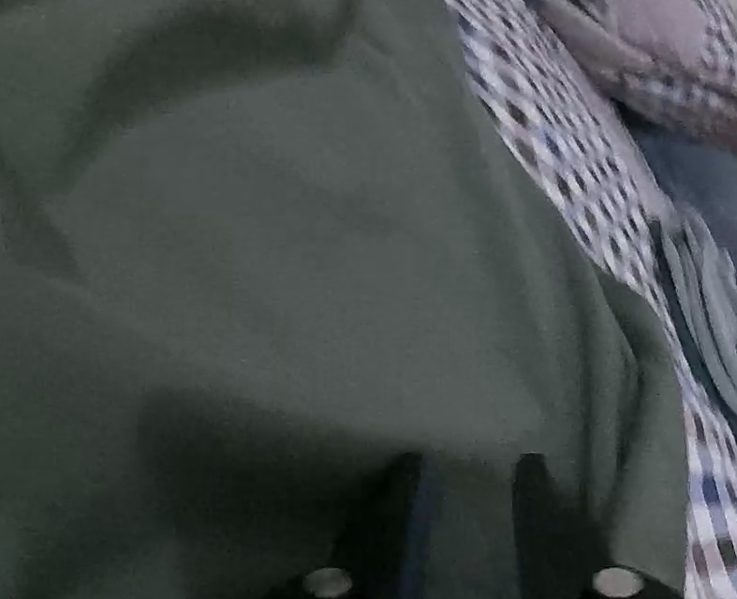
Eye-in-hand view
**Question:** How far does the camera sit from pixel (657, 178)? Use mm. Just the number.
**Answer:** 1057

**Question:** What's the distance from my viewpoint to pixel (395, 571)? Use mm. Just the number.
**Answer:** 77

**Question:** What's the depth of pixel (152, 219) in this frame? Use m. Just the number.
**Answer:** 0.117

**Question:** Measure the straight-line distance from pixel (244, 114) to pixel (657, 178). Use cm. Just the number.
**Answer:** 111.8

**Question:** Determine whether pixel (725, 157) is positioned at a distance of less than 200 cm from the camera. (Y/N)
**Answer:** Y

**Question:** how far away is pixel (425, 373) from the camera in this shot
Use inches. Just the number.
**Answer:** 5.9

